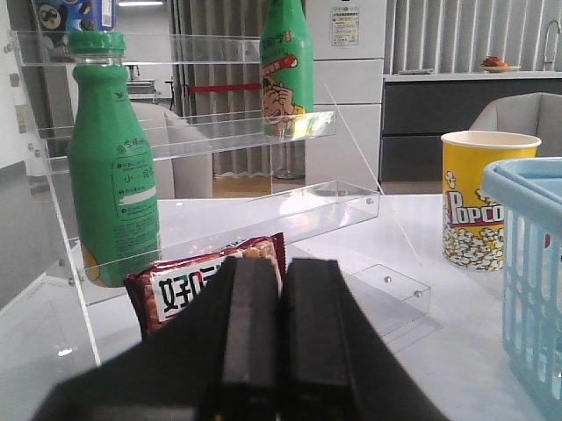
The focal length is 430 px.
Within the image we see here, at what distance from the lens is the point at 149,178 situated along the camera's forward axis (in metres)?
0.360

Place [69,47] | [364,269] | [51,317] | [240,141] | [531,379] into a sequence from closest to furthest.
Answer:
[69,47], [531,379], [240,141], [51,317], [364,269]

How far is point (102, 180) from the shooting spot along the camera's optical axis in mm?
337

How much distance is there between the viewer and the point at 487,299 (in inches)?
20.49

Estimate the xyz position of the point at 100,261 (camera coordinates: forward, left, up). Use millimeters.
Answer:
(356, 149, -58)

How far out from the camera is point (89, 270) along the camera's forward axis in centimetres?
35.8

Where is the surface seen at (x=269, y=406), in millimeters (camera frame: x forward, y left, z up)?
(71, 2, -35)

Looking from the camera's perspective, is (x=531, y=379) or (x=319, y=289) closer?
(x=319, y=289)

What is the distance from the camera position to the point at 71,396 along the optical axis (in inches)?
2.32

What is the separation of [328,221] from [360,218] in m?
0.047

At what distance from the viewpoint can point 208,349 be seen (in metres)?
0.074

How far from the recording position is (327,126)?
1.764ft

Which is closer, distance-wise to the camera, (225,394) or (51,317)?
(225,394)

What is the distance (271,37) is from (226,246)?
0.261 meters

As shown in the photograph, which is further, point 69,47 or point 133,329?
point 133,329

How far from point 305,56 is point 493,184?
0.845 ft

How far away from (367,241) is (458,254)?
0.145 metres

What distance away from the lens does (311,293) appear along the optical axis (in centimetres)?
9.5

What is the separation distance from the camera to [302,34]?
1.640ft

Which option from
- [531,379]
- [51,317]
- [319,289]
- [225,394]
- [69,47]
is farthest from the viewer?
[51,317]

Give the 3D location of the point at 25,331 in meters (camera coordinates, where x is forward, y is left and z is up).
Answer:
(0.476, 0.281, -0.155)

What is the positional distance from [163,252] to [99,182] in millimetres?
77

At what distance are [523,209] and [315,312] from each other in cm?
27.7
